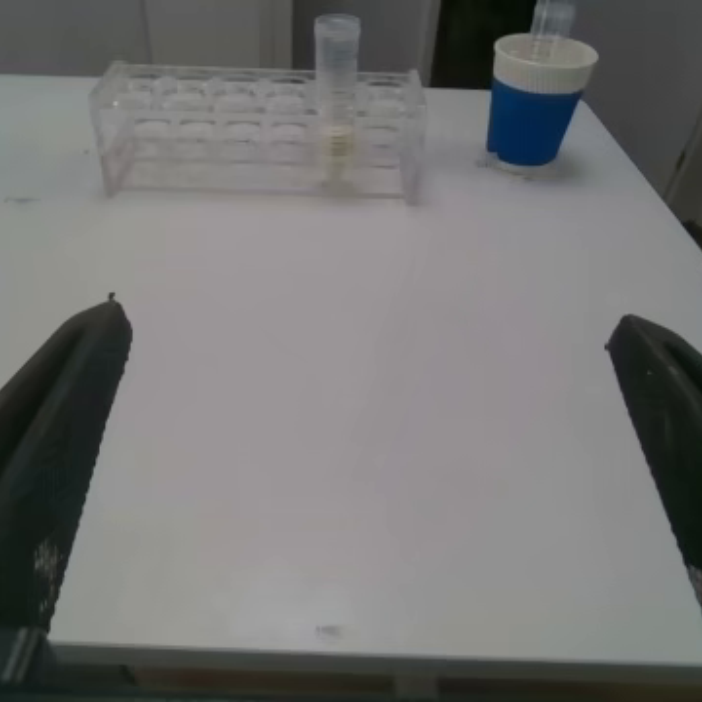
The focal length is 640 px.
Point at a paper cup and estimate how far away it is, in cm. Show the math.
Location: (537, 88)
Opposite edges: (492, 98), (576, 107)
Size in pixels = sqrt((576 - 492)^2 + (107 - 98)^2) = 84 px
Real size ≈ 6.4 cm
Depth = focal length * real size / size in pixels = 640 * 6.4 / 84 = 48.8 cm
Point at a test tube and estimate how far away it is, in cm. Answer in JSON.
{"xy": [332, 49], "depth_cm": 43.1}
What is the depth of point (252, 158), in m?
0.473
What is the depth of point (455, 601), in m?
0.250
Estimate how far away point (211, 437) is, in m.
0.308
